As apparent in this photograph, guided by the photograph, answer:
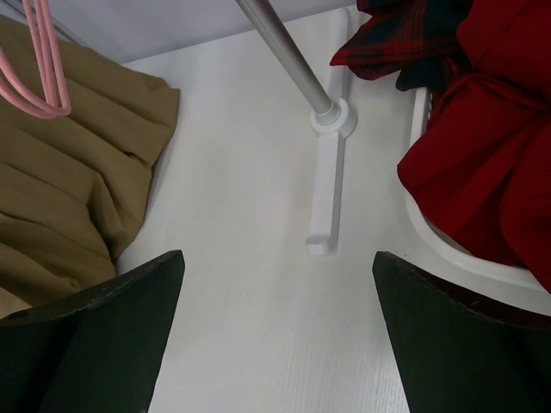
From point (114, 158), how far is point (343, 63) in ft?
1.264

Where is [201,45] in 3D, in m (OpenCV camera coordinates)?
(-0.158, -0.301, 0.669)

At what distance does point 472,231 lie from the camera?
0.914ft

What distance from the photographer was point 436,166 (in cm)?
29.3

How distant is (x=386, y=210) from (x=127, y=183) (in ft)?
1.324

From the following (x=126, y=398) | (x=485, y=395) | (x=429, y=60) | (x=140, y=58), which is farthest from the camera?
(x=140, y=58)

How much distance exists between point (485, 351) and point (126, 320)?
91mm

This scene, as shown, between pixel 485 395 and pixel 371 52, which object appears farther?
pixel 371 52

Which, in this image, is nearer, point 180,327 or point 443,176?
point 443,176

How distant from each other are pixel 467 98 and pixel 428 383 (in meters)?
0.280

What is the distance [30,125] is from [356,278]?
0.481 metres

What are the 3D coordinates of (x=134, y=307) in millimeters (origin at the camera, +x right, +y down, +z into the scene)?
(-44, 33, 100)

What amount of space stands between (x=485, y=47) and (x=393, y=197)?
173 mm

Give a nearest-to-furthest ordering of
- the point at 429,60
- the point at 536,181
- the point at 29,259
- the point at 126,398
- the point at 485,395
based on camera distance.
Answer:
the point at 485,395 < the point at 126,398 < the point at 536,181 < the point at 429,60 < the point at 29,259

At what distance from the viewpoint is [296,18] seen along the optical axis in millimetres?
580

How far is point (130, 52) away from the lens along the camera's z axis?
2.520 feet

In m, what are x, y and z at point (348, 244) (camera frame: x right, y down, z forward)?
(0.077, 0.054, 0.399)

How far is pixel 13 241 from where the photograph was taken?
0.449m

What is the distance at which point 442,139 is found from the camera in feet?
0.974

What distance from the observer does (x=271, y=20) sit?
0.302 meters

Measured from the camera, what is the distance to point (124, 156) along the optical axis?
550mm

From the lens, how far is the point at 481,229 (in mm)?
275
